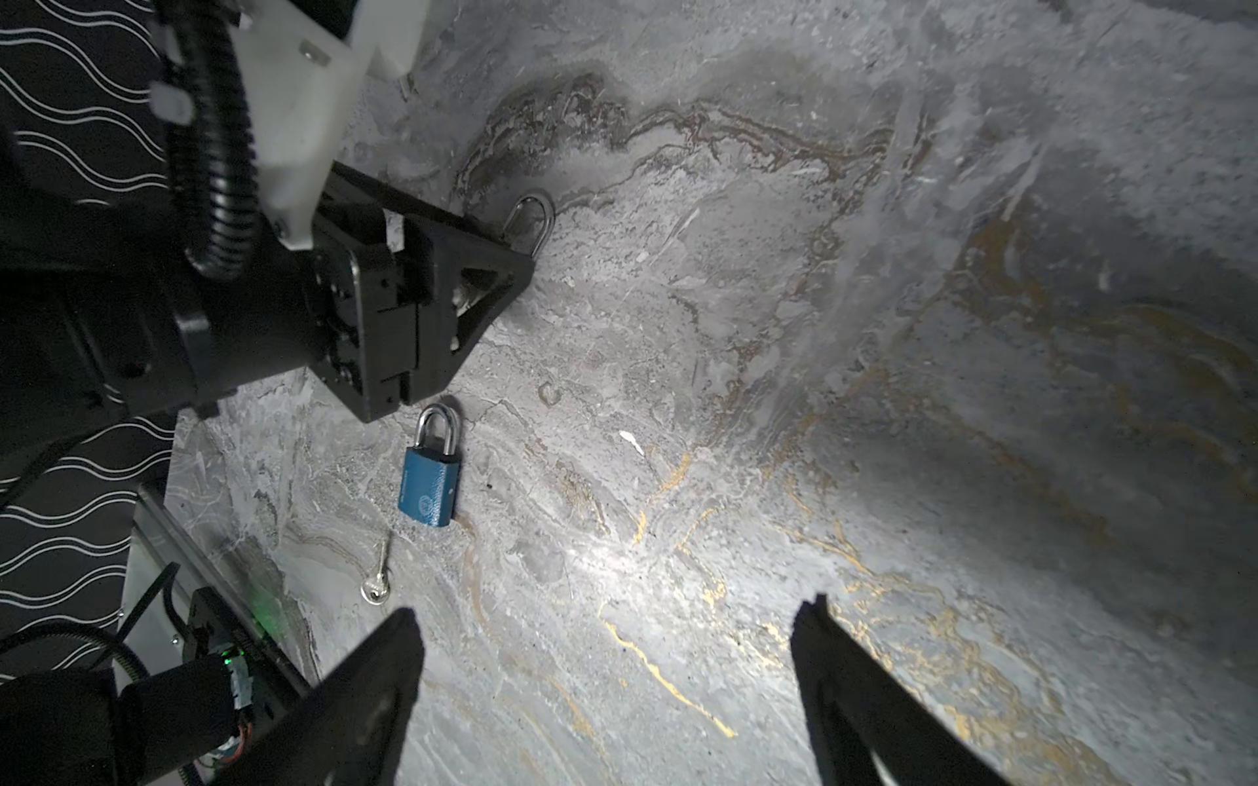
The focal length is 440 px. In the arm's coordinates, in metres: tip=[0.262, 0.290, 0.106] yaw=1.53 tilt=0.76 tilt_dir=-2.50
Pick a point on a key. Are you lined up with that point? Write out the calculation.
Key: at (376, 578)
Where the gripper would land if lowered vertically: (724, 536)
Offset right in the picture ≈ -0.220 m
Offset up in the picture ≈ -0.047 m
Picture right, in the arm's axes = (cos(yaw), sin(yaw)) = (cos(1.53), sin(1.53)) = (0.041, 0.999)
Picture up, in the arm's axes = (-sin(yaw), cos(yaw)) = (-0.999, 0.041)
Move = offset right * picture right + offset up * picture up = -0.220 * (0.041, 0.999) + (-0.047) * (-0.999, 0.041) = (0.038, -0.222) m
Target = tip + move = (0.262, 0.290) + (0.038, -0.222) = (0.300, 0.068) m
Distance to move = sqrt(0.038^2 + (-0.222)^2) = 0.225 m
Lined up (within 0.02 m)? 0.225 >= 0.02, so no
